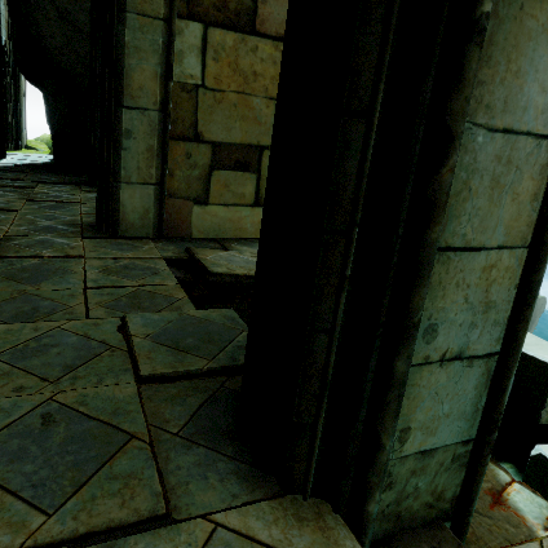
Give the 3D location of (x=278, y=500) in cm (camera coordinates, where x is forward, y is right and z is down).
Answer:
(157, 1, 82)

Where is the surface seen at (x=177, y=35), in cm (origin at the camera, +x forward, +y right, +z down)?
(453, -112, -276)

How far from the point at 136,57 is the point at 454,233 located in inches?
172

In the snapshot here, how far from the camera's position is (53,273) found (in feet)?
11.7

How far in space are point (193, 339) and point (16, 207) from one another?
4.81 metres

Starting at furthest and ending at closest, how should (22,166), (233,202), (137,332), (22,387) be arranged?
1. (22,166)
2. (233,202)
3. (137,332)
4. (22,387)

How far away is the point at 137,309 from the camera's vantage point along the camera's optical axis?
307 cm

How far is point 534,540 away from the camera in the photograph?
1620mm

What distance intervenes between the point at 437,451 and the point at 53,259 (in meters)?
3.65

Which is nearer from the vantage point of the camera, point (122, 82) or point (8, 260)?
point (8, 260)

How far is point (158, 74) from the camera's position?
4504 millimetres

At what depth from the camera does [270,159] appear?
163 centimetres

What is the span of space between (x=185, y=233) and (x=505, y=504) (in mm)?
4258

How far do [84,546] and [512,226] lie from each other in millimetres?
1668

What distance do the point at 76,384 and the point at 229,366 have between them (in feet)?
2.53

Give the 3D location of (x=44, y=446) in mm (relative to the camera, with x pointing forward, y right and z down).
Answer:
(1572, -878, 649)

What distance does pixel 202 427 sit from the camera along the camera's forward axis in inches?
73.5

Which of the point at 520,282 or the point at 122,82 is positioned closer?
the point at 520,282

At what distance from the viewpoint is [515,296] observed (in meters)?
1.49

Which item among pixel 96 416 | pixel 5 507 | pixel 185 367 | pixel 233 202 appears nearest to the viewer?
pixel 5 507

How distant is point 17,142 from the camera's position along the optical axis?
50.4ft

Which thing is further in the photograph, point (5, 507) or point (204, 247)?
point (204, 247)

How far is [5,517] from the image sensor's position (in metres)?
1.29
